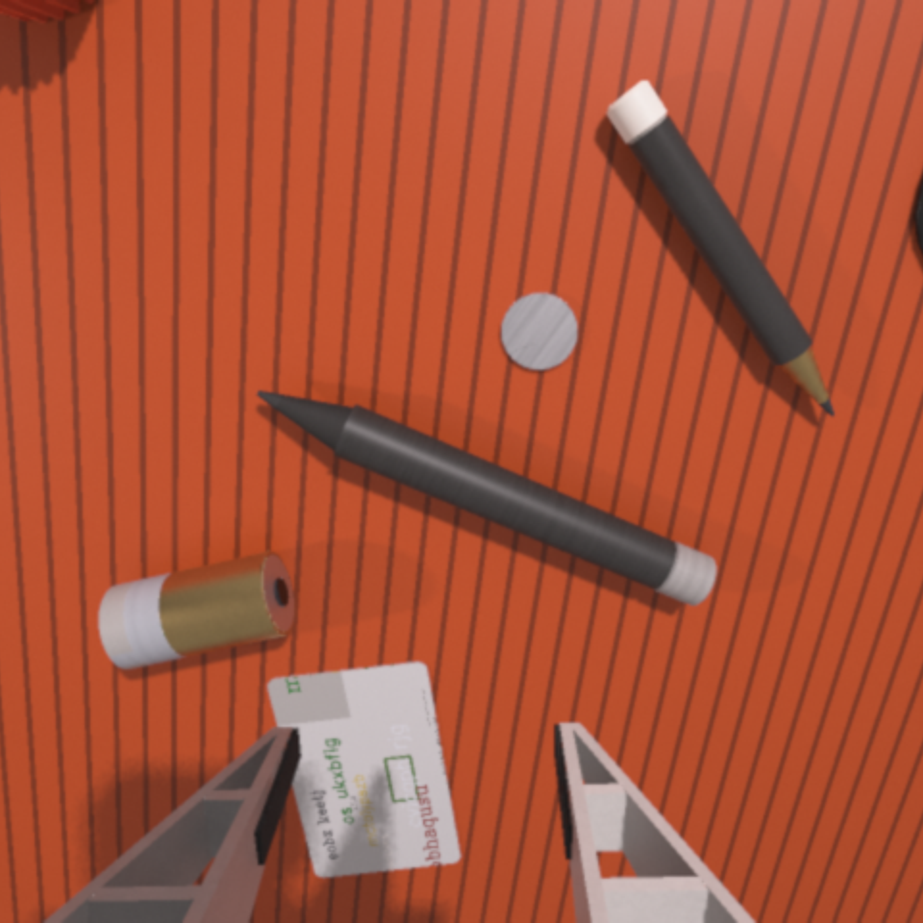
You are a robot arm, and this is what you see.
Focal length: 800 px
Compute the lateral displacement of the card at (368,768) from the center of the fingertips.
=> 1.4 inches to the left.
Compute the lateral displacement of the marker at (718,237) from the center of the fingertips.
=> 2.8 inches to the right.
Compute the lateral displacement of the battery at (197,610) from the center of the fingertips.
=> 3.0 inches to the left.
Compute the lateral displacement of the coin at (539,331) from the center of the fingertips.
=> 0.9 inches to the right.
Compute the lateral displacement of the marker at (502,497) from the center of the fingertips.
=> 0.5 inches to the right.
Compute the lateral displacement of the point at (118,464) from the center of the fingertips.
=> 4.1 inches to the left.
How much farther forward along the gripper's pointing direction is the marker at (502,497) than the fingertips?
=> 4.6 inches.
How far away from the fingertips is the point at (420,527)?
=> 5.4 inches.
